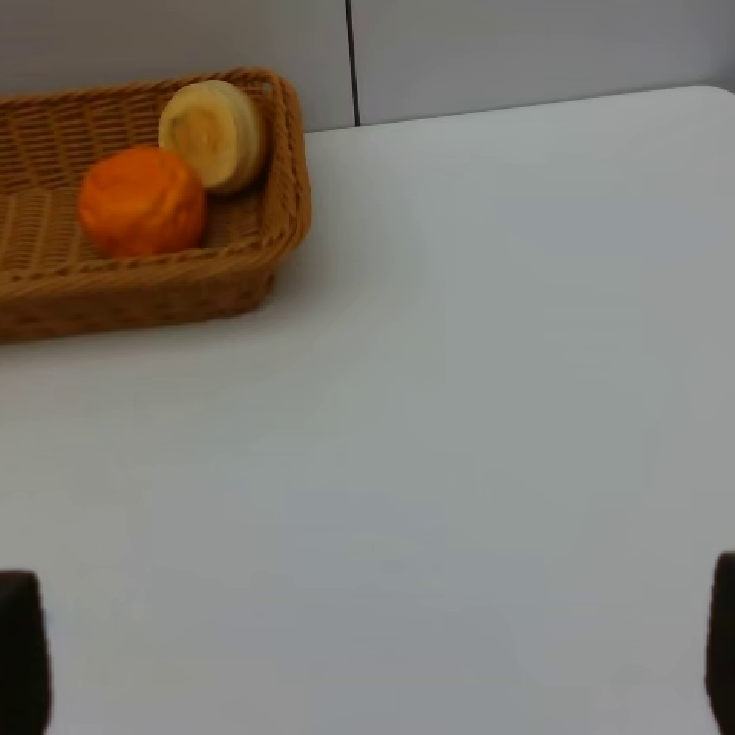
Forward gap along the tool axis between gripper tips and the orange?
16.8 inches
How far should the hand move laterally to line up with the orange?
4.7 inches to the left
